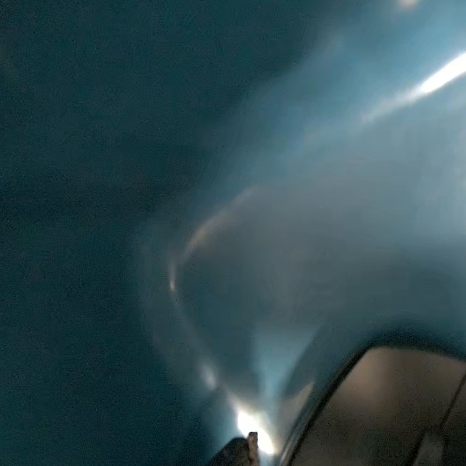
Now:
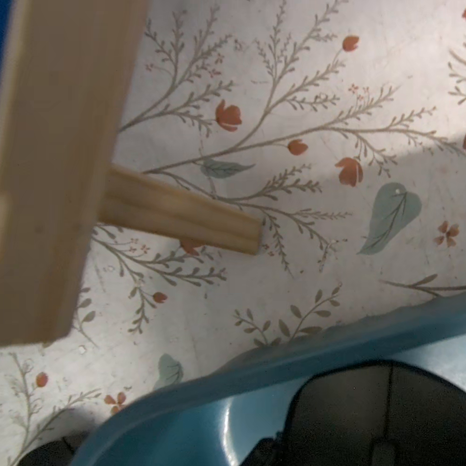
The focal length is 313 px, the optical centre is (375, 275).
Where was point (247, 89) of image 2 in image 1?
out of view
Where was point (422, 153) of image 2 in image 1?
out of view
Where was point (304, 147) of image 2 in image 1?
out of view
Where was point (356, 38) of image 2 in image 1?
out of view
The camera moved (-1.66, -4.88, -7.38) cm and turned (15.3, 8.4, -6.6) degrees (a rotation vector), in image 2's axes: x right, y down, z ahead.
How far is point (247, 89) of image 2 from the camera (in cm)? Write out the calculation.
Match in image 1: out of view, so can't triangulate
Estimated depth: about 13.1 cm
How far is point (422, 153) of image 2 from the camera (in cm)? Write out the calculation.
Match in image 1: out of view, so can't triangulate
Estimated depth: about 13.3 cm
